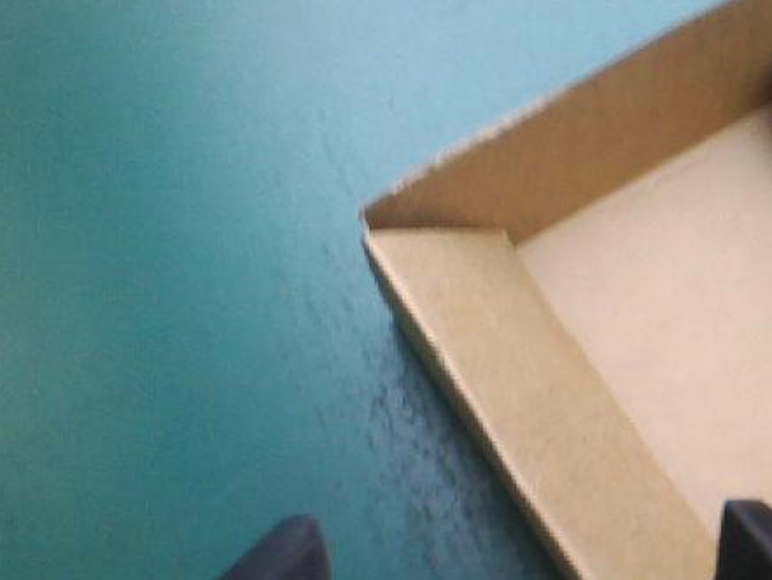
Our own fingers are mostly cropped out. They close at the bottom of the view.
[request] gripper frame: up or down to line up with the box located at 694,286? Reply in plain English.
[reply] To aim directly at the box located at 694,286, the end effector must shift, in its own frame, down.
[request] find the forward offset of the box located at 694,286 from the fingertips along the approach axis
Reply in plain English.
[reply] In the pointing direction, the distance still to close between the jaws and the box located at 694,286 is 30.4 cm.
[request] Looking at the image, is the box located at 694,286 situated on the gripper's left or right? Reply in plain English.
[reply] To center on the box located at 694,286, the arm must translate right.
